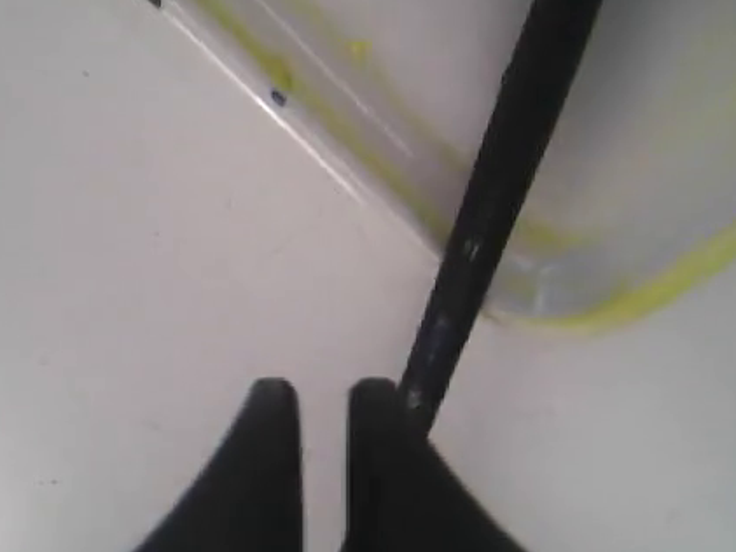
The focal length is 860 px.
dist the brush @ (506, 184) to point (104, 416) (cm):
11.4
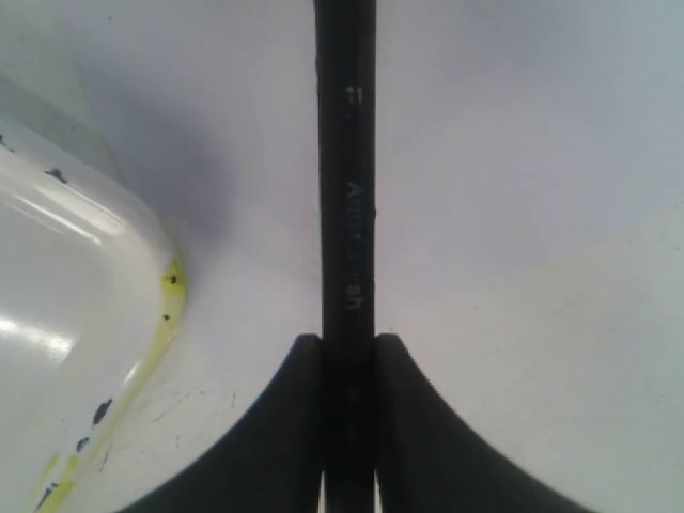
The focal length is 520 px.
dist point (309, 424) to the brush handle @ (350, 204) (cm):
3.7
